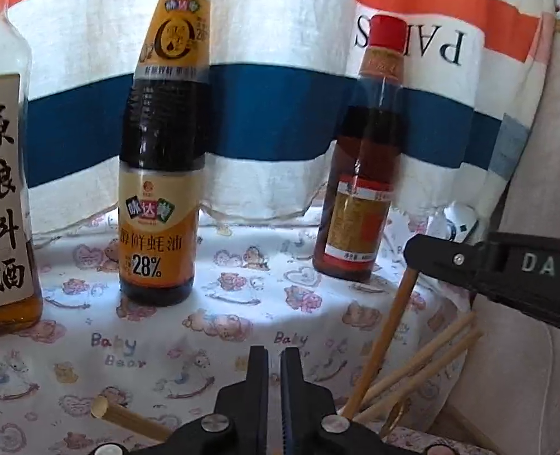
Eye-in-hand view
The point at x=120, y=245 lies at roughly 23.2 cm from the camera.
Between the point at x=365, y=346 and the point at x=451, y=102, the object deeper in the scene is the point at x=365, y=346.
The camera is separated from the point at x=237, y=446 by 6.9 cm.
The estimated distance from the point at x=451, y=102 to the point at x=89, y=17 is 29.6 cm.
